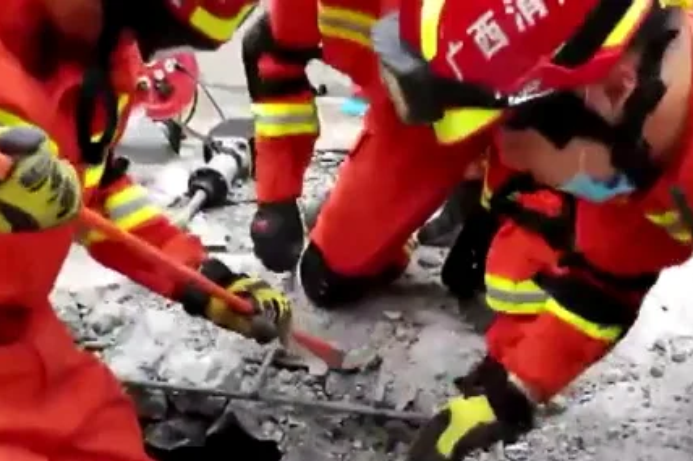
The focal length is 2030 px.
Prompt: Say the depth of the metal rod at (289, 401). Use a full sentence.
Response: The image puts the metal rod at (289, 401) at a depth of 3.43 m.

